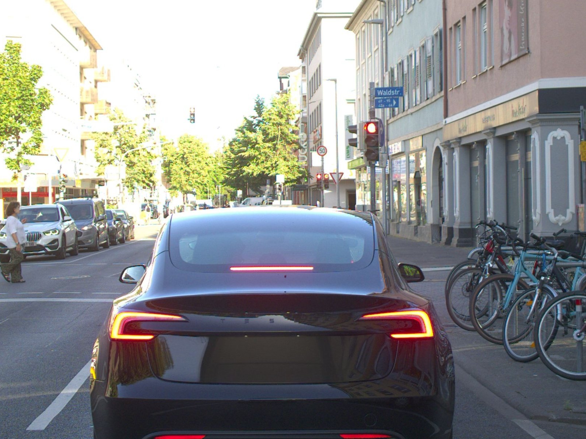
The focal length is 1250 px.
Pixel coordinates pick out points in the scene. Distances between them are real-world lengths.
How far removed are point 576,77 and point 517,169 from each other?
5.49m

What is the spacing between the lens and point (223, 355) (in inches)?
225

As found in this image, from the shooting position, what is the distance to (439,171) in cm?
4378

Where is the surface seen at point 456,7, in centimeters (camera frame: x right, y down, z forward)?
(513, -661, 3936)

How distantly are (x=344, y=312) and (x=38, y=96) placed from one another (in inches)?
1866

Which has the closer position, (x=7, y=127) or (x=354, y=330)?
(x=354, y=330)

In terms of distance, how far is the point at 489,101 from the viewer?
34657 mm

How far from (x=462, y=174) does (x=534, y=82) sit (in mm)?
10130

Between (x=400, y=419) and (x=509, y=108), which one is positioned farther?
(x=509, y=108)

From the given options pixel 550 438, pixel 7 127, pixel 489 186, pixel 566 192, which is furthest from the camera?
pixel 7 127

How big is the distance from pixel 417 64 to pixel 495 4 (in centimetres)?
1437

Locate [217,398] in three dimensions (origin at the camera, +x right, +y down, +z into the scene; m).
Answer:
(-0.34, 0.80, 5.61)

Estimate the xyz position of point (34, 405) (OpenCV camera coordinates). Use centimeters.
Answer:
(-195, 139, 941)

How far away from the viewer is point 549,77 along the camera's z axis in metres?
27.6

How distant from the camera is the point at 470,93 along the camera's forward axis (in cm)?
3734

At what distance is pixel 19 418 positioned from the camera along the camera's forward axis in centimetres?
867

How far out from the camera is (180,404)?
224 inches

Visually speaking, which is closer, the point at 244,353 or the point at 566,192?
the point at 244,353

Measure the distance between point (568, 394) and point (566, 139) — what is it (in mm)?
18238

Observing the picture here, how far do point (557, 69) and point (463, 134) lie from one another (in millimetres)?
10962

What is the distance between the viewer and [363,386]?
570cm

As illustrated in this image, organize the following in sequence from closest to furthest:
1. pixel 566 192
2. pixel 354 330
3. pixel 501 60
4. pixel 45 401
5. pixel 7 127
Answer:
1. pixel 354 330
2. pixel 45 401
3. pixel 566 192
4. pixel 501 60
5. pixel 7 127

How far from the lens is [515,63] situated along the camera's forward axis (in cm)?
3088
